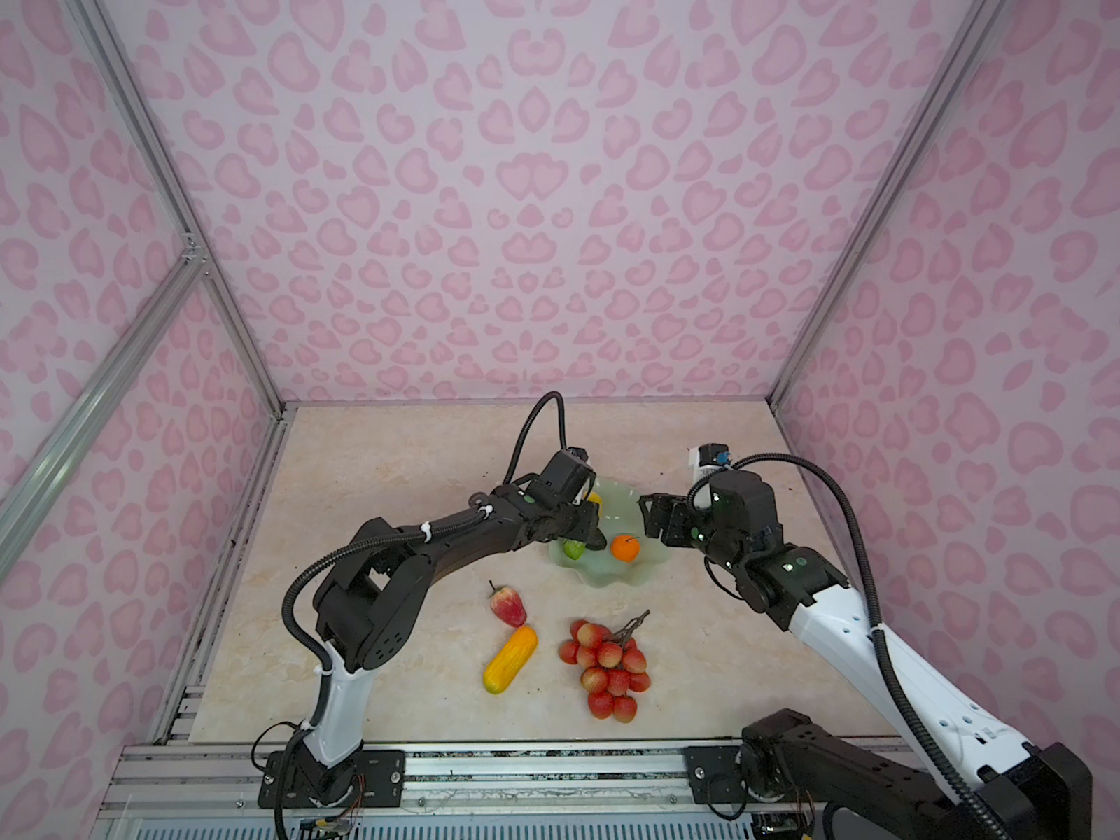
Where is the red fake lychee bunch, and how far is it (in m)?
(614, 668), 0.796 m
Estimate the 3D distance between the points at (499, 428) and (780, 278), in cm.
64.7
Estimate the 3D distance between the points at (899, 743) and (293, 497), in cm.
111.4
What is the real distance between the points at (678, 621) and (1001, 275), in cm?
68.5
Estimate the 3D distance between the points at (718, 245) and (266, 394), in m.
1.014
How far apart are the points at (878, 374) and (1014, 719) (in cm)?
55.8
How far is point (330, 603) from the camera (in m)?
0.532
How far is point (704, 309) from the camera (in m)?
1.087
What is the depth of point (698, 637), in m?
0.885
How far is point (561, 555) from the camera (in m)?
0.923
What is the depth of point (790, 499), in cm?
106.1
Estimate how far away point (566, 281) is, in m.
1.044
